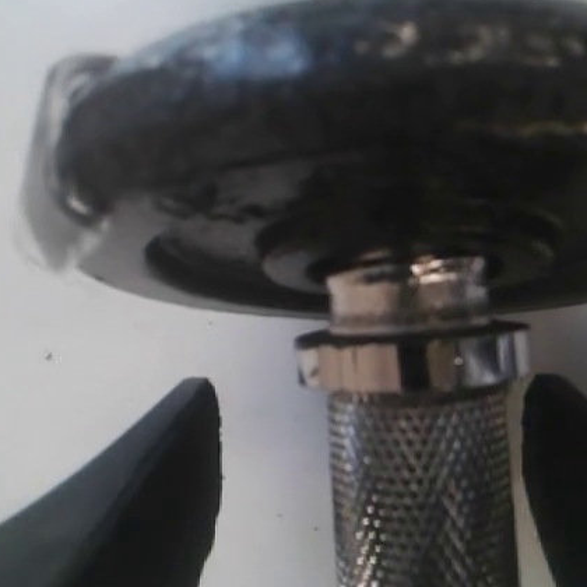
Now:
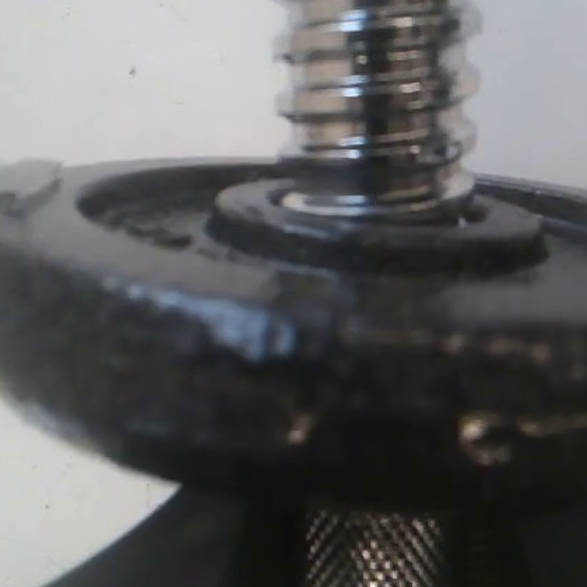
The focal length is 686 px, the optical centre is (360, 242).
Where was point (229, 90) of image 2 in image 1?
[147, 340]
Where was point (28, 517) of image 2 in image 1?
out of view
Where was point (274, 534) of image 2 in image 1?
on the gripper
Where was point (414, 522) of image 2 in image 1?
moved
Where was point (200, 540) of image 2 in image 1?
on the gripper
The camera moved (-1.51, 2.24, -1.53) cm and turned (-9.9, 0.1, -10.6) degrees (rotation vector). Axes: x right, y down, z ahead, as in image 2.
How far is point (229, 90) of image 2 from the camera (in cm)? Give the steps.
In image 1: (147, 340)
Lens distortion: small
Without the rotation = (147, 340) rotated by (9.9, -0.1, 10.6) degrees = (143, 181)
Parallax in y = 181 - 90 = 91 px
Pixels from centre = 181 - 242 = -61 px
Depth = (focal length * move down - pixels from centre * move ahead) / parallax = (686 * 2.24 - (-61) * (-1.53)) / 91 = (1536.64 - 93.33) / 91 = 1443.31 / 91 = 15.9 cm
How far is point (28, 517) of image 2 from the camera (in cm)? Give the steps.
In image 1: out of view, so can't triangulate
Estimated depth ≈ 18.1 cm
